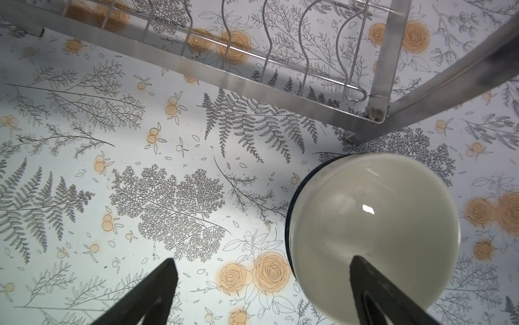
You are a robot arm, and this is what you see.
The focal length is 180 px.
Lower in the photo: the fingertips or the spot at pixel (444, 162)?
In the photo, the fingertips appear lower than the spot at pixel (444, 162).

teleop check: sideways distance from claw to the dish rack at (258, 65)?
Just about 0.006 m left.

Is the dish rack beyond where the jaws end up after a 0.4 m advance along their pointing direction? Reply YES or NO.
NO

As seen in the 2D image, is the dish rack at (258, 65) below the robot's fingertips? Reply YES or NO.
NO.

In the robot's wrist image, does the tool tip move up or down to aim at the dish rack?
Up, in the image.

